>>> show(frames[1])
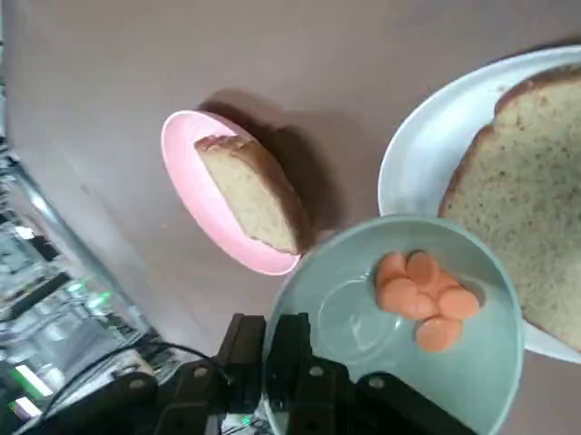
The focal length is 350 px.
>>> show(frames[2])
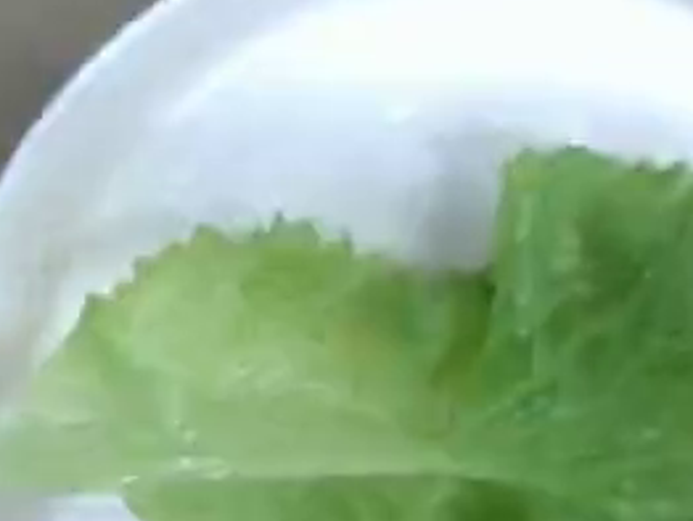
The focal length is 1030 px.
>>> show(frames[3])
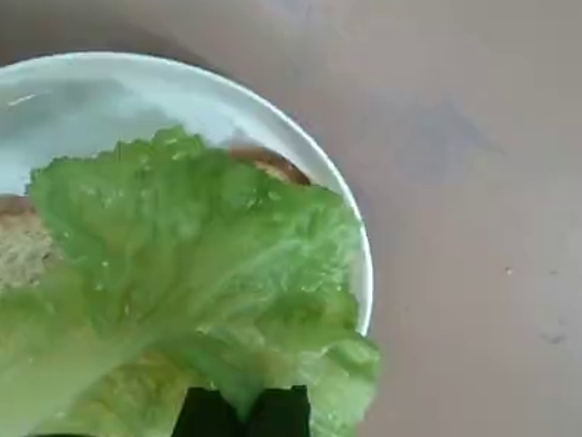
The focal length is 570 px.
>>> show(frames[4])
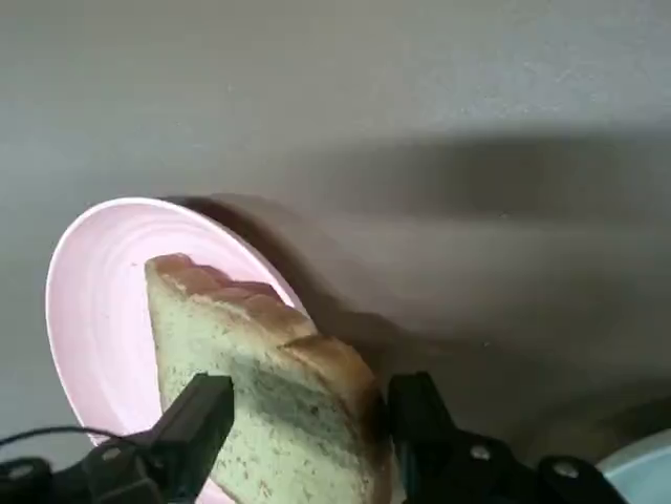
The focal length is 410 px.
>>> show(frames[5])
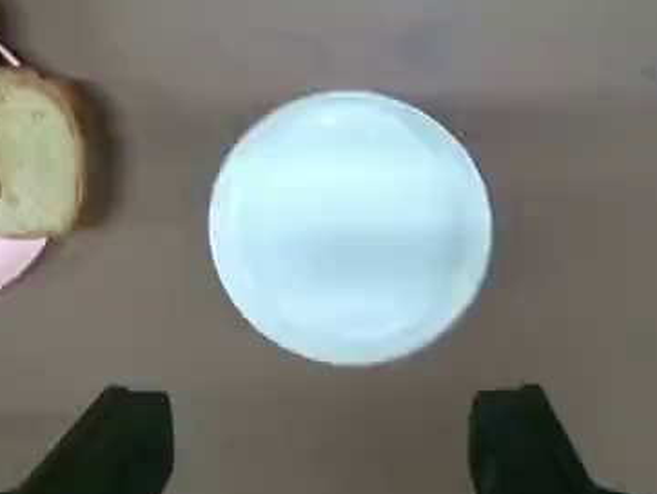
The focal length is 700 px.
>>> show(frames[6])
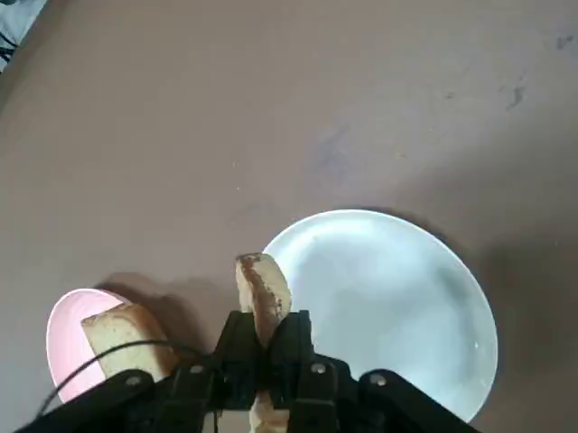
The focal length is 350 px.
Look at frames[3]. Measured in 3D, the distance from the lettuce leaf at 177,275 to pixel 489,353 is 17.9 cm.
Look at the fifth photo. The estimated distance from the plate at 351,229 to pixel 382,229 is 2.1 cm.
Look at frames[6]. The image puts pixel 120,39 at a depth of 33.1 cm.
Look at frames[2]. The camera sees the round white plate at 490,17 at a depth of 16.2 cm.
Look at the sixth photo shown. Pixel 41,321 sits 46.2 cm from the camera.
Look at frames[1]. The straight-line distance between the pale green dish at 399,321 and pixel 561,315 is 9.4 cm.
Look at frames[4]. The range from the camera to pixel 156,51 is 19.7 cm.
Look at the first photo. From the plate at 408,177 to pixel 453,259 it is 7.9 cm.
